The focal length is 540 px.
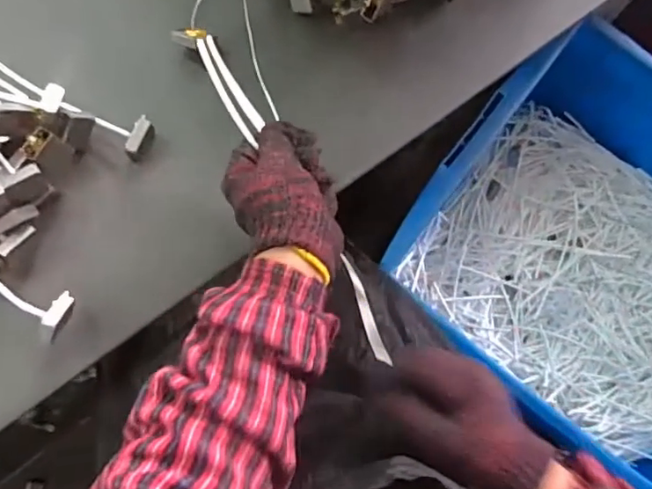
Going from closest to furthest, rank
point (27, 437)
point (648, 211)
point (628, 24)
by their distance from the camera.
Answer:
point (648, 211) < point (27, 437) < point (628, 24)

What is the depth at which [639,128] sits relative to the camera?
0.749m

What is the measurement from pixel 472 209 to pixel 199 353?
57.5cm

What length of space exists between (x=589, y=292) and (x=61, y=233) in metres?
0.718

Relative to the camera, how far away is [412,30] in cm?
52.4

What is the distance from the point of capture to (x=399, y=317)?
544mm

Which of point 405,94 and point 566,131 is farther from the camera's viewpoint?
point 566,131

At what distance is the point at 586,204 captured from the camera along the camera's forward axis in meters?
0.796

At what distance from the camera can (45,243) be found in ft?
1.632

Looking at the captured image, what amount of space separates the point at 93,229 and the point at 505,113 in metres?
0.468

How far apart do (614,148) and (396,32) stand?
476 mm

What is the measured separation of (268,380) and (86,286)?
24.4 cm

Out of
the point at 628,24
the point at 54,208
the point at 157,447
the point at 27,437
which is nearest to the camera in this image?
the point at 157,447

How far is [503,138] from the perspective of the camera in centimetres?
82.6

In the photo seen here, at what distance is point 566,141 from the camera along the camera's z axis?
0.801 metres

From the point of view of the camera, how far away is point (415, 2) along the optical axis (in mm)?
518

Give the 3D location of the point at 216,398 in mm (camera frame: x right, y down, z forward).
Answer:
(-66, 93, 330)

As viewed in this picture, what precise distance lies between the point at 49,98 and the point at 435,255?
0.548 meters

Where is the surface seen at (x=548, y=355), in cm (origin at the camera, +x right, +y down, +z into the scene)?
(34.2, 17.1, 80.6)

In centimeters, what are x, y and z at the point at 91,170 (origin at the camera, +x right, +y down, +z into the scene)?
(-21.4, -6.8, 50.8)

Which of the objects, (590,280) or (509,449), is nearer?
(509,449)

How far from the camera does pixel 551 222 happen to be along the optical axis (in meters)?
0.812

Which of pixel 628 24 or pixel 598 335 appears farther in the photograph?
pixel 628 24
